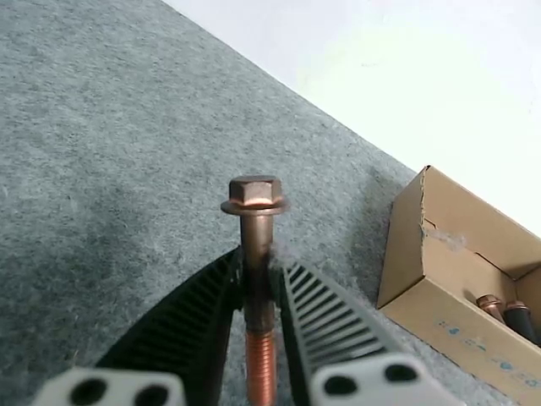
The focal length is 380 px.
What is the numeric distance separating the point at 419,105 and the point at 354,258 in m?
0.21

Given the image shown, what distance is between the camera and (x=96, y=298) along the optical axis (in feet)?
0.64

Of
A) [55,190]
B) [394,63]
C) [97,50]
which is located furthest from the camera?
[394,63]

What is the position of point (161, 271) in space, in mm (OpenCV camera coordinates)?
(-63, 39, 222)

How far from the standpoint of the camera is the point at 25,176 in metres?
0.23

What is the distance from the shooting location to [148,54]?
372mm

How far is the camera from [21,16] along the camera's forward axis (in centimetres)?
32.4

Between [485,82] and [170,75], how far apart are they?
1.023 ft

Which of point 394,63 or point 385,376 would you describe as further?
point 394,63

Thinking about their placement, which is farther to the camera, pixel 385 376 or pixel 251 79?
pixel 251 79

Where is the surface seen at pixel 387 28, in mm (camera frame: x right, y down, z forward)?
(119, -178, 391)

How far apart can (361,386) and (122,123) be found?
271 mm

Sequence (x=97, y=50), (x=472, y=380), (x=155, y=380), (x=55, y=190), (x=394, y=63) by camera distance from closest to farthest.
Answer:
(x=155, y=380) → (x=55, y=190) → (x=472, y=380) → (x=97, y=50) → (x=394, y=63)

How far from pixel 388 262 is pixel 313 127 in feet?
0.59

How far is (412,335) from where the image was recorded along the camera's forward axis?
27.7 centimetres

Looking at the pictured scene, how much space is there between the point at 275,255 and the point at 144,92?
0.26m

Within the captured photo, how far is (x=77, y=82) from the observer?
30.0cm

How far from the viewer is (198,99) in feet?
1.18

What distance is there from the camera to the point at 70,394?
7.0 centimetres

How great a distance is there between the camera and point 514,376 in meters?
0.26

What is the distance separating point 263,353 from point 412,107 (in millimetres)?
372

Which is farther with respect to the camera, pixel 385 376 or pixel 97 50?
pixel 97 50

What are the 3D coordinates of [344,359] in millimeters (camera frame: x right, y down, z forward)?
(15, 33, 80)
